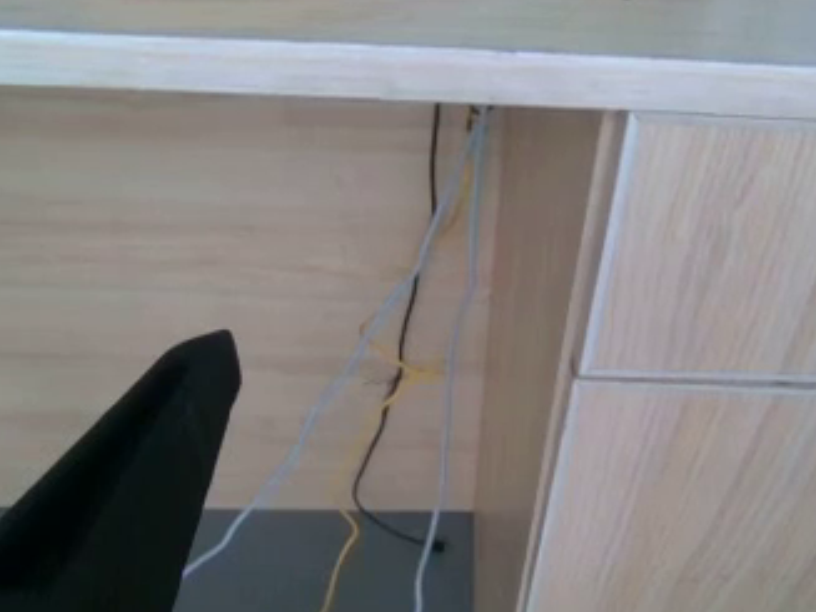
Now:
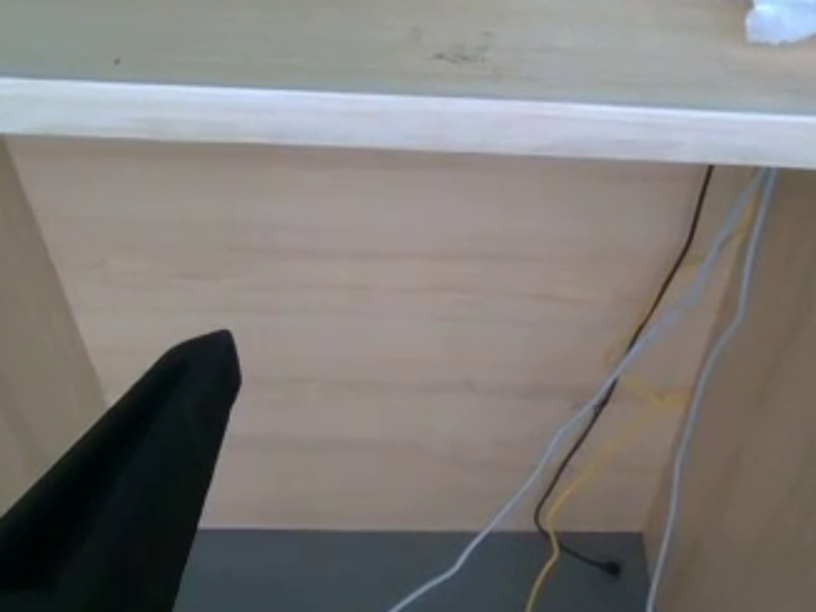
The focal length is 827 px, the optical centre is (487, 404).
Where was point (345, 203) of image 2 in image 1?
[77, 174]
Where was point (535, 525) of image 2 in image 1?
[352, 504]
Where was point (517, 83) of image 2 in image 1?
out of view
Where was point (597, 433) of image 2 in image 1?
[395, 409]
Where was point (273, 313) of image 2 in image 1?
[39, 285]
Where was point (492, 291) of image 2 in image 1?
[249, 263]
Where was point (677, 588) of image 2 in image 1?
[475, 566]
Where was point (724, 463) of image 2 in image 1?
[483, 437]
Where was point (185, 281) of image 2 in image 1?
out of view
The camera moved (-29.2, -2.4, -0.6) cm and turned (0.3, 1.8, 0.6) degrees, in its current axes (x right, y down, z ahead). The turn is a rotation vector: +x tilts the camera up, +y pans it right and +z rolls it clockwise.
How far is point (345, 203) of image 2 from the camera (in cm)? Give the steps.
Match in image 1: (77, 174)
Lens distortion: small
With the camera's turn undone = (77, 174) rotated by (-0.3, -1.8, -0.6) degrees = (42, 179)
Disparity in x = 42 - 345 = -303 px
Pixels from centre = 42 - 487 = -445 px
Depth = (focal length * move right - pixels from centre * move ahead) / disparity = (827 * (-29.2) - (-445) * (-0.6)) / (-303) = (-24148.4 - 267) / (-303) = -24415.4 / (-303) = 80.6 cm
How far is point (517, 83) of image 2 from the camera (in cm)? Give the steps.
Match in image 1: out of view, so can't triangulate
Depth ~ 27.6 cm
